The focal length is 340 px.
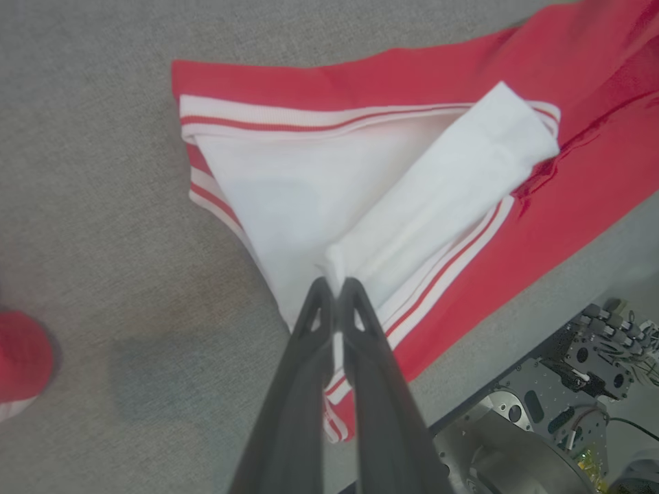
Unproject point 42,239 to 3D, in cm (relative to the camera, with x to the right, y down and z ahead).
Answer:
(-12.9, -0.3, 15.3)

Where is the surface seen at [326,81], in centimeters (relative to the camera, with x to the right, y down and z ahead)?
(-0.1, -8.0, 16.5)

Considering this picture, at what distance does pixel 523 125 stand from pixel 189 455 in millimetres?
223

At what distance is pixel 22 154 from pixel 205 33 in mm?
100

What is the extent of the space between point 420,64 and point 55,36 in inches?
6.90

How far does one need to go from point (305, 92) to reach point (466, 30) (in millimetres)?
118

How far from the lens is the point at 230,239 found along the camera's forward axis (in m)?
0.172

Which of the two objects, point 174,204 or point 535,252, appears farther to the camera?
point 535,252

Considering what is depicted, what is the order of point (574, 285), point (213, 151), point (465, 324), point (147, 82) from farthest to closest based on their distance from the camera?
point (574, 285) > point (465, 324) > point (147, 82) > point (213, 151)

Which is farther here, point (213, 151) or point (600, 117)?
point (600, 117)

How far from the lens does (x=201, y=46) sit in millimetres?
168

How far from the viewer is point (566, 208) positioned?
219 millimetres

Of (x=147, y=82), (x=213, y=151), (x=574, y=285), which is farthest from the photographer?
(x=574, y=285)

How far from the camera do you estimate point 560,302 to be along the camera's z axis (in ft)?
0.781

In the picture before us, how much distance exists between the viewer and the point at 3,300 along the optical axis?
0.150m

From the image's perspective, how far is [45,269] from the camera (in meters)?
0.154

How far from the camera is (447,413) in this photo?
21.3cm

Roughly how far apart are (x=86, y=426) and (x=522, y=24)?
337 mm

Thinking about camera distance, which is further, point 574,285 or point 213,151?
point 574,285

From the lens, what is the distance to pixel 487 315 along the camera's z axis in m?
0.210

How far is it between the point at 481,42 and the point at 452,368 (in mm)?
200

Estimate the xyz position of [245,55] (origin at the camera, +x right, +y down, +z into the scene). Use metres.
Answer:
(-0.042, -0.095, 0.172)

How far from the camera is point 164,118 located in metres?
0.164
